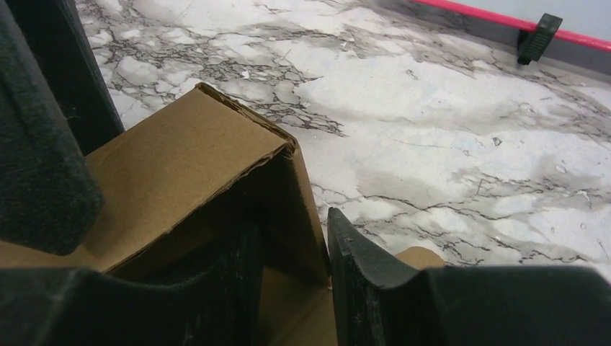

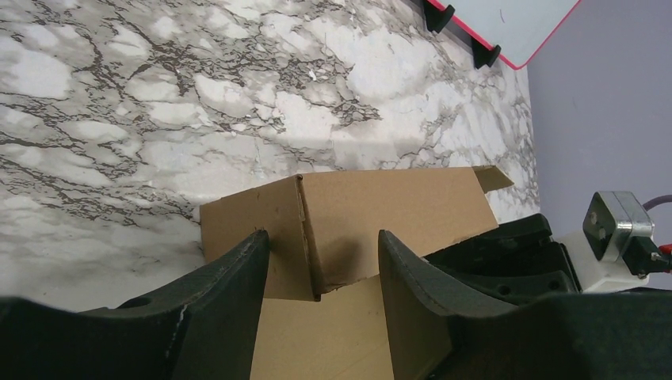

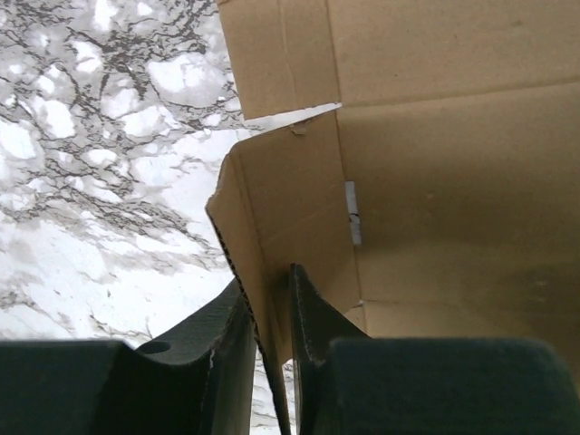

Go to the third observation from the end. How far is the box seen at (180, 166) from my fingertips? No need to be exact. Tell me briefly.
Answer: I estimate 0.07 metres.
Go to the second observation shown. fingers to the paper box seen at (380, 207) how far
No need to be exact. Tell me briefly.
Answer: It's 0.04 metres.
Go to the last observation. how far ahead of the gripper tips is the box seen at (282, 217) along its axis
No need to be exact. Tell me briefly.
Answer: Roughly 0.01 metres ahead of the tips.
